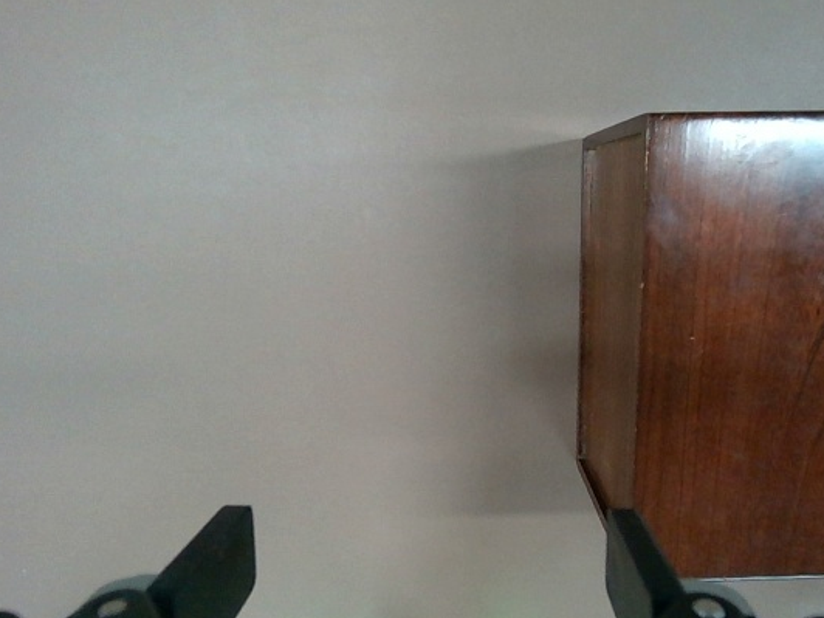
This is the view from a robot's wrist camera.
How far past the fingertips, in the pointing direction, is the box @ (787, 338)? Roughly 26 cm.
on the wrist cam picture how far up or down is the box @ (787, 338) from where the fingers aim Up 2 cm.
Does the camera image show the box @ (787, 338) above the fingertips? Yes.
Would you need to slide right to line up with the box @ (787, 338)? Yes.
